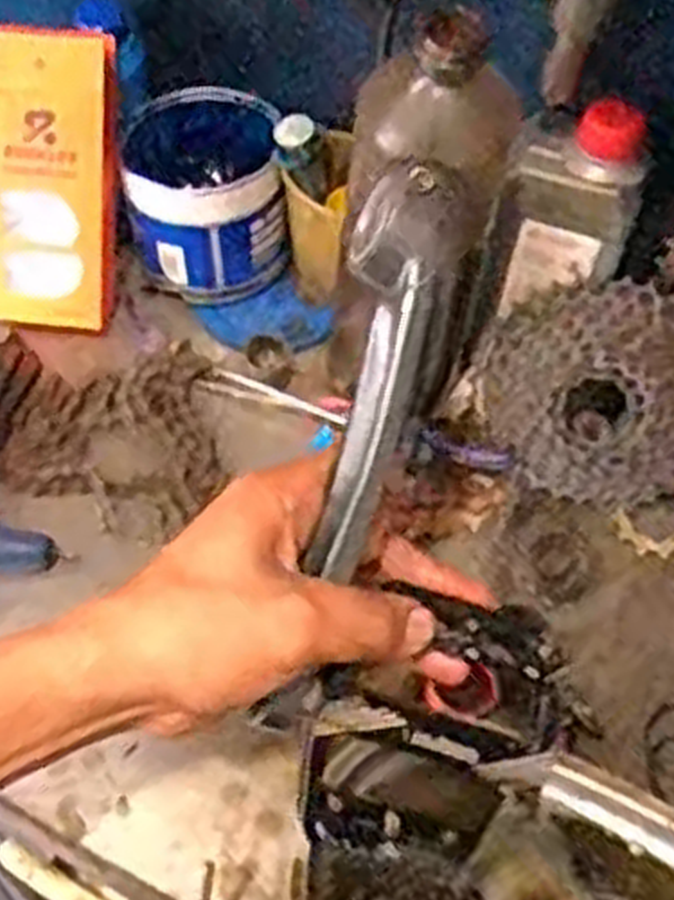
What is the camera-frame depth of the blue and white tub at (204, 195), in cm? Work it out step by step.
Edges: (204, 86), (204, 305)
Actual span across the line of sight ≈ 13.8 cm
Span in pixels = 305 − 86 = 219 px
Focal length ≈ 1190 px
Distance from the camera = focal length × actual span ÷ span in pixels = 1190 × 13.8 ÷ 219 = 75.0 cm
